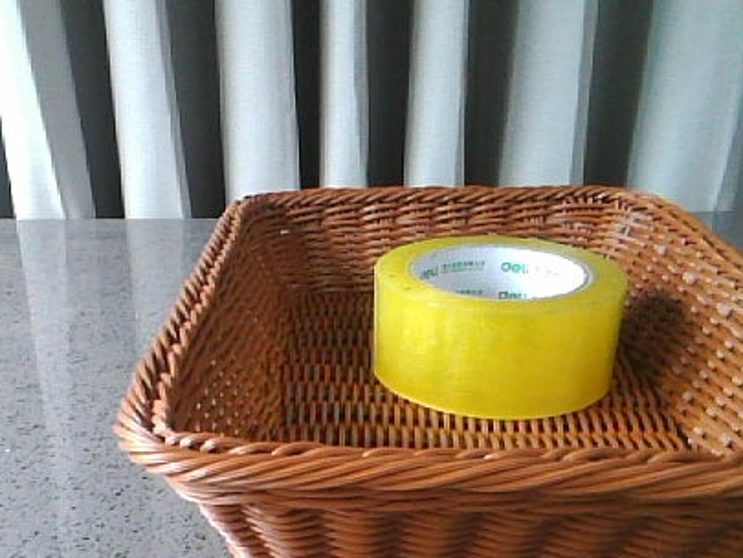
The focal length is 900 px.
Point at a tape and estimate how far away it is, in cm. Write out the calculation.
Position in the image: (492, 325)
Edges: (375, 324), (617, 330)
Span in pixels = √((617 − 375)² + (330 − 324)²) = 242 px
Actual span ≈ 10.6 cm
Depth = focal length × actual span ÷ span in pixels = 900 × 10.6 ÷ 242 = 39.4 cm
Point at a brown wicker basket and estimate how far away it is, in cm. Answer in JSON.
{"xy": [725, 463], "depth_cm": 24.3}
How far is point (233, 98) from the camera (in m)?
0.738
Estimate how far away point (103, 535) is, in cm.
33.9
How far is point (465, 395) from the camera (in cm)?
39.2
